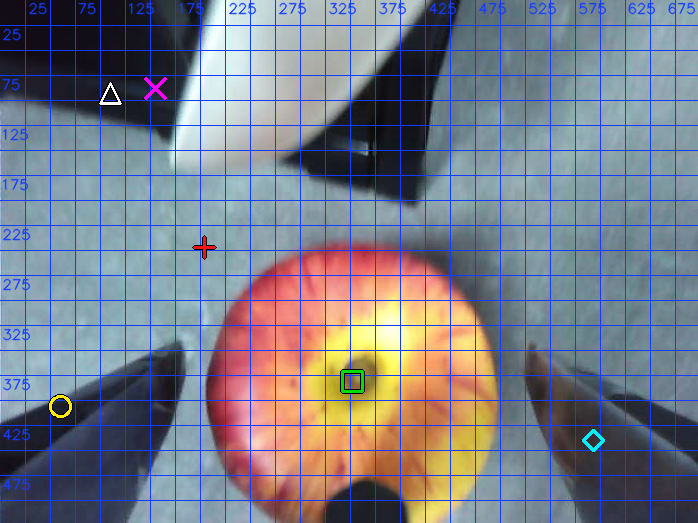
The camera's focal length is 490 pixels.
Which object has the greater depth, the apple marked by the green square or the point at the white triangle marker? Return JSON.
{"estimate": "point at the white triangle marker"}
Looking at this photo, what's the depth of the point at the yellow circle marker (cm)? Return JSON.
{"estimate_cm": 9.2}
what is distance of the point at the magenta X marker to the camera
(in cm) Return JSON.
{"estimate_cm": 17.8}
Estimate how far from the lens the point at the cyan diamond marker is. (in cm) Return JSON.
{"estimate_cm": 10.3}
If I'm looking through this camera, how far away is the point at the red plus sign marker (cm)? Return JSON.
{"estimate_cm": 18.3}
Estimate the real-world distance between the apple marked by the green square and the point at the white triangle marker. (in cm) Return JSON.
{"estimate_cm": 14.6}
